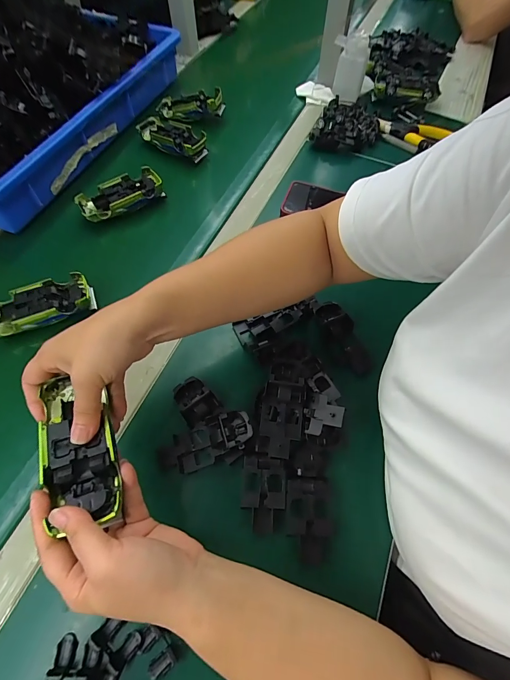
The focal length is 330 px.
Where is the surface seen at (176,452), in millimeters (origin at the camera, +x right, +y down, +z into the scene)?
(-81, 118, 349)

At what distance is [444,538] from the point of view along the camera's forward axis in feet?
0.778

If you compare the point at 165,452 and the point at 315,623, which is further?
the point at 165,452

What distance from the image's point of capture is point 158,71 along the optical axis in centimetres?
60.6

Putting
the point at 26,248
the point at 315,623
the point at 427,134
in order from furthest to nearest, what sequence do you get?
the point at 427,134, the point at 26,248, the point at 315,623

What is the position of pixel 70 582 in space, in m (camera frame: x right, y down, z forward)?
(-0.125, 0.164, 0.227)

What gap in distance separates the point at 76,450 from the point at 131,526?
0.075m

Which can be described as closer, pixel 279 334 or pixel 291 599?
pixel 291 599

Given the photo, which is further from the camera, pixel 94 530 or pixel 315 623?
pixel 315 623

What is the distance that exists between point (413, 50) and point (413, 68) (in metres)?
0.069

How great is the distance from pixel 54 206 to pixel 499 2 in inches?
39.55

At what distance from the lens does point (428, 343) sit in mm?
262

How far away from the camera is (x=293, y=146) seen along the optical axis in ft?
1.994

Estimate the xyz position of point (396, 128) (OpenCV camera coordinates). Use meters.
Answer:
(0.265, -0.397, 0.626)

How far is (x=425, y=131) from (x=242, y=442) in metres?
0.664

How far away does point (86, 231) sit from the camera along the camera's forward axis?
512 millimetres

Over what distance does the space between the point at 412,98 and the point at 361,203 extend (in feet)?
1.849

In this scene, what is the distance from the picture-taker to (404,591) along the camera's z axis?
325 millimetres

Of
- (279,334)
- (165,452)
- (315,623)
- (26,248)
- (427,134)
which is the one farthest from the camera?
(427,134)

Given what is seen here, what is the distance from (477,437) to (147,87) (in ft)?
2.413

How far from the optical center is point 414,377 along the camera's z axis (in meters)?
0.271

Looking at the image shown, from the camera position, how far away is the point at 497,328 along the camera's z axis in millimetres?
215

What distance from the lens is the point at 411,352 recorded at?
0.906 ft
